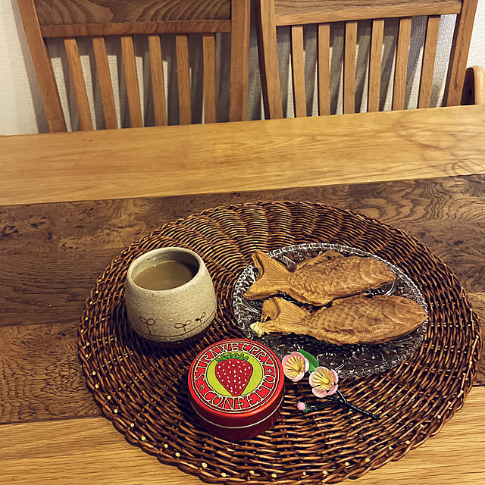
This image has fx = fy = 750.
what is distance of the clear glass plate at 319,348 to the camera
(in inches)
Around 27.0 inches.

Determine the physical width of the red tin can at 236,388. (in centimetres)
Around 7.7 centimetres.

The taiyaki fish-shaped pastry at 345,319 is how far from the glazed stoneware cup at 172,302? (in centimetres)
Around 15.6 centimetres.

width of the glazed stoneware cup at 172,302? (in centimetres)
Around 8.0 centimetres.

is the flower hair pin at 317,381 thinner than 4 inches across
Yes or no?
Yes.

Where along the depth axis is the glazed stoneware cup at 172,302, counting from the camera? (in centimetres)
Around 64.9 centimetres.

